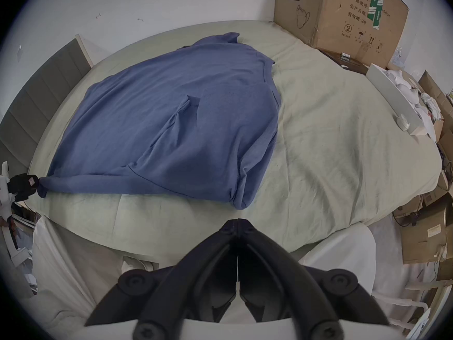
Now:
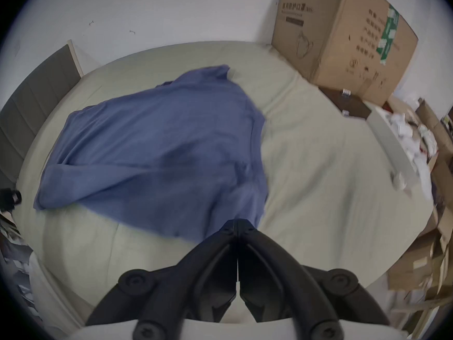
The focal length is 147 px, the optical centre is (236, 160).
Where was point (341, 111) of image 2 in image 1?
[340, 65]
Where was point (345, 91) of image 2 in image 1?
[344, 54]
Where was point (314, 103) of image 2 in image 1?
[315, 57]
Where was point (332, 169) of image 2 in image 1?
[335, 96]
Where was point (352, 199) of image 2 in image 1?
[358, 118]
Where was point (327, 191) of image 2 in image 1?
[333, 108]
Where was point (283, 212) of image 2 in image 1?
[298, 115]
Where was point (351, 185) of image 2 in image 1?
[354, 109]
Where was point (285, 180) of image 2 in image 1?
[295, 96]
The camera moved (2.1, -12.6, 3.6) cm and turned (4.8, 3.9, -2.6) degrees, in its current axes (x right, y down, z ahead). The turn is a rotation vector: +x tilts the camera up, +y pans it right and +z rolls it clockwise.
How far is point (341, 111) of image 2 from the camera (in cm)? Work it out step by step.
Match in image 1: (340, 65)
Lens distortion: too large to triangulate
Depth ≈ 36.3 cm
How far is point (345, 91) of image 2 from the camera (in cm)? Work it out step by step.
Match in image 1: (344, 54)
Lens distortion: too large to triangulate
Depth ≈ 45.5 cm
